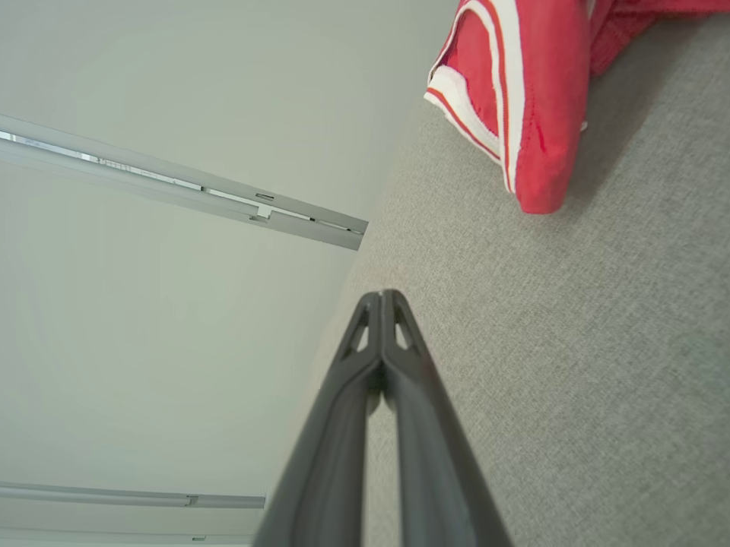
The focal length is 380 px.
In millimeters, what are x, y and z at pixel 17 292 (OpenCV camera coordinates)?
(-706, 39, 747)

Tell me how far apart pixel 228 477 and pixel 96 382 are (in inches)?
20.16

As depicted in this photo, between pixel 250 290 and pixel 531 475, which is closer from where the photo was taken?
pixel 531 475

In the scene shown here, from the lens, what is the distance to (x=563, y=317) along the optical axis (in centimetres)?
16.3

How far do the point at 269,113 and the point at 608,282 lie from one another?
0.676m

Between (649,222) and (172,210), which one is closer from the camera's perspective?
(649,222)

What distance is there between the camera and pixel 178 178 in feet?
2.344

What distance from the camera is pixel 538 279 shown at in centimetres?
18.0

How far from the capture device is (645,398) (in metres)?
0.129

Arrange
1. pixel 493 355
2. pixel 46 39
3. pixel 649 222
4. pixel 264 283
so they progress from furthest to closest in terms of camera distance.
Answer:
1. pixel 264 283
2. pixel 46 39
3. pixel 493 355
4. pixel 649 222

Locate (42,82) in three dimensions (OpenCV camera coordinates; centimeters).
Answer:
(-53.7, -31.9, 60.8)

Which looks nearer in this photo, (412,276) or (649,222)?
(649,222)

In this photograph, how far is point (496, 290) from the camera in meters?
0.205

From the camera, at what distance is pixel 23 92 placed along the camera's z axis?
0.609 metres

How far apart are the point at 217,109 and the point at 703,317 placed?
0.740 metres

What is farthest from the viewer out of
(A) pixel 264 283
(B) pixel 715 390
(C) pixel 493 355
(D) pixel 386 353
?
(A) pixel 264 283

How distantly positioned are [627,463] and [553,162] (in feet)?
0.379

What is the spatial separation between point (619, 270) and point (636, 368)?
0.125 ft

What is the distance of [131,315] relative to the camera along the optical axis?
824mm

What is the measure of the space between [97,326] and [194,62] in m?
0.590

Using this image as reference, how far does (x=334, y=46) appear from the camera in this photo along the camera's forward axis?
0.651m

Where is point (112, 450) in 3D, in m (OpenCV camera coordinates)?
(-0.693, 0.486, 1.019)

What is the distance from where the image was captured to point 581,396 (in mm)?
150
